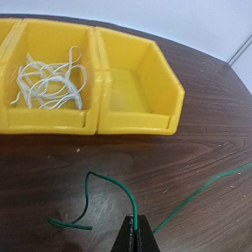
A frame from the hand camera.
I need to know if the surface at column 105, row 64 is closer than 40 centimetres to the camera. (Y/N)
Y
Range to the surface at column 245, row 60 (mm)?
698 millimetres
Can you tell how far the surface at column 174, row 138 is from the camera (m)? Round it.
0.29 metres
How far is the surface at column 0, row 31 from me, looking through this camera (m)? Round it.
0.21 metres
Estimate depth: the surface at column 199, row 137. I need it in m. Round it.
0.32 metres
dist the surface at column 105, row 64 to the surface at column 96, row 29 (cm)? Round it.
10 centimetres
